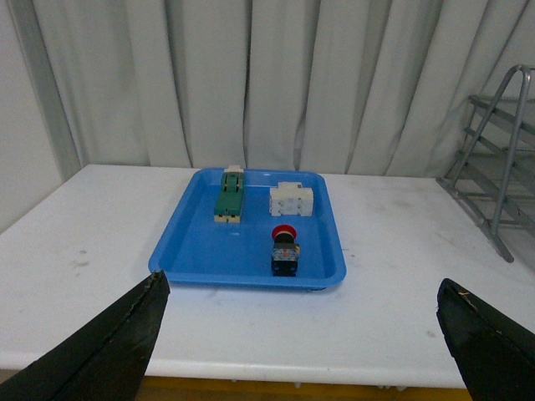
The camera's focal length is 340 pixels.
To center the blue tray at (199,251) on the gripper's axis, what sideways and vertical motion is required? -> 0.112 m to the left, then 0.248 m down.
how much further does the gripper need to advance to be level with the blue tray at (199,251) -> 0.332 m.
